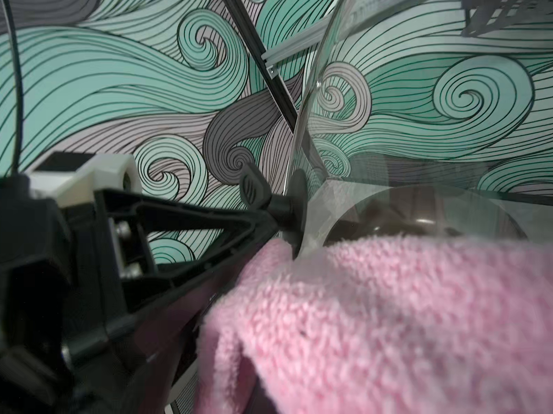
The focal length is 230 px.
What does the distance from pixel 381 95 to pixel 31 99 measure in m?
0.651

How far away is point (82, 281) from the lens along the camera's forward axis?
2.71 inches

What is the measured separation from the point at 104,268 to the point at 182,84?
1.922 feet

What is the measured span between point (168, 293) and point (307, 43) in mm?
598

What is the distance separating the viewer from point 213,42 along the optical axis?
580mm

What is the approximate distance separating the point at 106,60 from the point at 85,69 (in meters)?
0.040

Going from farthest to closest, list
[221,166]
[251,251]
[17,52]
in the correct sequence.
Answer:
1. [221,166]
2. [17,52]
3. [251,251]

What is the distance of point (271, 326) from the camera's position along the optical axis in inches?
2.93

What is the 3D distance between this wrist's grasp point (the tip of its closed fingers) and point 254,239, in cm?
4.3

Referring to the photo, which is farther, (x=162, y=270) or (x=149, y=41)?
(x=149, y=41)

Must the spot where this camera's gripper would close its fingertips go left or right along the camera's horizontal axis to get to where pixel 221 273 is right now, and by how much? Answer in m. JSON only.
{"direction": "left", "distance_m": 0.026}

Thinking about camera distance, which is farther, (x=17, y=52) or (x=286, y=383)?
(x=17, y=52)

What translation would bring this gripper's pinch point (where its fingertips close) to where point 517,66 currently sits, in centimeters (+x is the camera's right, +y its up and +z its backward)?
(35.8, 24.7, -23.8)

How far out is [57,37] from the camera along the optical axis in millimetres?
421

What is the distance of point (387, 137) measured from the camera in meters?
0.515

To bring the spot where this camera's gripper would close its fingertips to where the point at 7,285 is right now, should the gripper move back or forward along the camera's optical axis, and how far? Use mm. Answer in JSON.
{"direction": "back", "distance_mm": 41}

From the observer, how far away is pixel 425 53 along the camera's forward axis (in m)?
0.401

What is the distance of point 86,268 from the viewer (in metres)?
0.072

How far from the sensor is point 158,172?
552 mm

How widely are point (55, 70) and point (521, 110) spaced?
0.800 meters

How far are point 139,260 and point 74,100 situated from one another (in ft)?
1.751

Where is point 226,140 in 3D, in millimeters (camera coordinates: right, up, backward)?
(-135, 170, -642)

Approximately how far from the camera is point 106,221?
0.286 ft

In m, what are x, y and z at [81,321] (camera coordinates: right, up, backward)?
(-0.050, -0.027, -0.062)

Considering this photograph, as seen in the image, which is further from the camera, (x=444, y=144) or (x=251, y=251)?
(x=444, y=144)

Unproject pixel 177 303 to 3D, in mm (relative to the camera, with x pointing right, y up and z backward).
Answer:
(-33, -30, -78)

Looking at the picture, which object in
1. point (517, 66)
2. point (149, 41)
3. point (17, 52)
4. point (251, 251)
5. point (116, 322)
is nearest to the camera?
point (116, 322)
